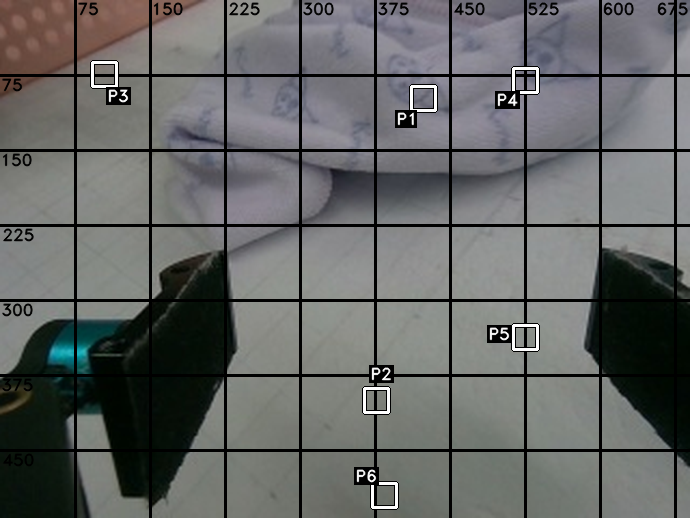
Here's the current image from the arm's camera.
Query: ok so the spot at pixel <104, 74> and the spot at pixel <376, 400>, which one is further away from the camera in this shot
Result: The spot at pixel <104, 74>
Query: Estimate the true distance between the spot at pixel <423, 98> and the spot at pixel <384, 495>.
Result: 0.144 meters
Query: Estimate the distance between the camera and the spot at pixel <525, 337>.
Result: 0.150 meters
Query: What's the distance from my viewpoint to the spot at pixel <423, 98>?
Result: 0.188 meters
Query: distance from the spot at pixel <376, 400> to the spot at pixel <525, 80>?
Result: 0.143 meters
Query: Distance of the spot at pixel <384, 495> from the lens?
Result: 0.125 meters
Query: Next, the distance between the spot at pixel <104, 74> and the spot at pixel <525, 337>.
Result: 0.351 meters
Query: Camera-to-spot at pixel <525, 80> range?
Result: 0.193 meters
